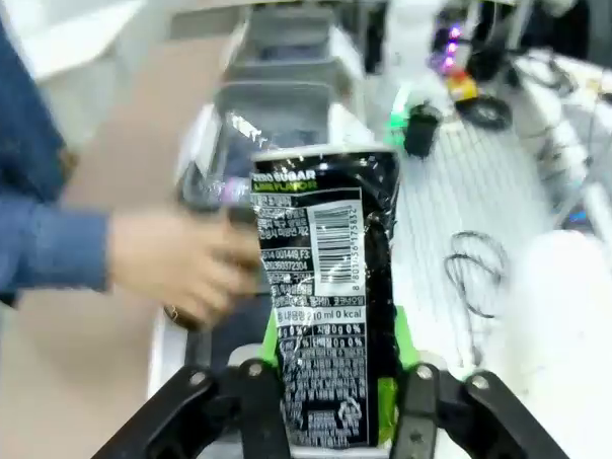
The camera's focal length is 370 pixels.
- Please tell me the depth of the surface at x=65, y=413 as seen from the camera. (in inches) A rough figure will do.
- Roughly 16 inches
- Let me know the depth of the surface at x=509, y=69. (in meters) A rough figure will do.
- Roughly 0.95 meters
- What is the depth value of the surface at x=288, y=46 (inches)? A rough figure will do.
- Roughly 35 inches
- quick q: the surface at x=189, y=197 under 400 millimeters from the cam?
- No
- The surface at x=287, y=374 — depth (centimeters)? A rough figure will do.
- Roughly 12 centimeters
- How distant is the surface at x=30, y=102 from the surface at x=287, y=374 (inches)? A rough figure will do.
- Roughly 29 inches
